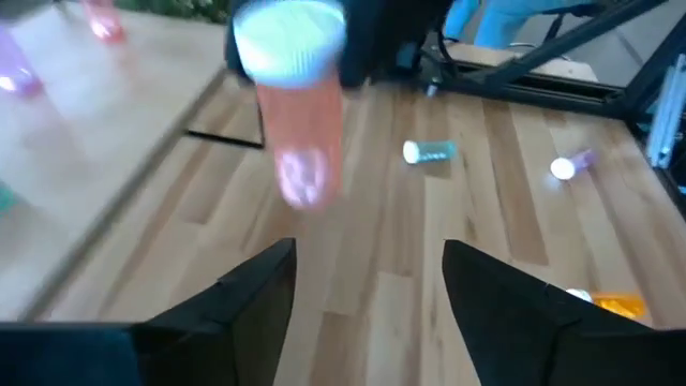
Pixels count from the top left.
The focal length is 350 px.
Prompt: Determine the lateral and vertical displacement of the end effector required to align it with the pink bottle at column 19, row 82 in the gripper's own frame. (Unit: meters)
Response: 0.240 metres left, 0.048 metres up

